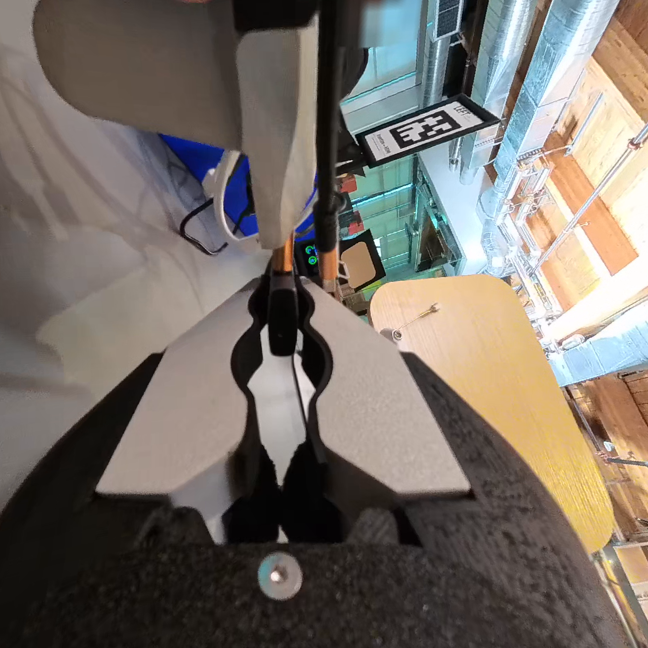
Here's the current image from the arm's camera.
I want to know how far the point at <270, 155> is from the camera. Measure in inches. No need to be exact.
~3 in
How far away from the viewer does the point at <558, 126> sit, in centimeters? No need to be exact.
~445 cm
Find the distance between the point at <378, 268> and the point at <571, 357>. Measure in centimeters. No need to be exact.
~242 cm
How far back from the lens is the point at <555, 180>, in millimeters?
~4341 mm
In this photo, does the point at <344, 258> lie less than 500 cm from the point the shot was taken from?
yes
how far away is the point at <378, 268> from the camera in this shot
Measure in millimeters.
~2903 mm
